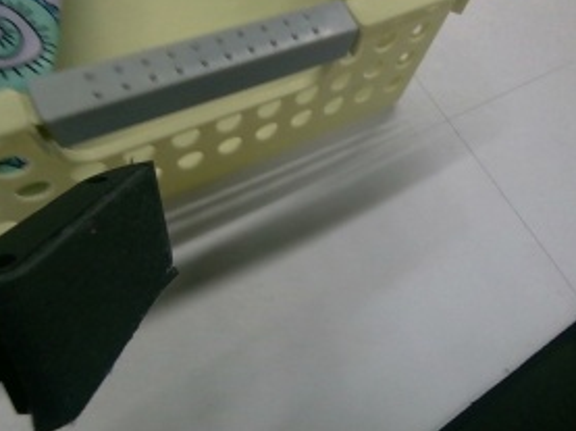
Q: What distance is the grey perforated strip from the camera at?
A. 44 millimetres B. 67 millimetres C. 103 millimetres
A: C
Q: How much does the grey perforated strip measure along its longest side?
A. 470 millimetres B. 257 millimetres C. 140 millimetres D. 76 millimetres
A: D
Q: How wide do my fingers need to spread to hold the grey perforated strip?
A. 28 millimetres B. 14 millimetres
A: B
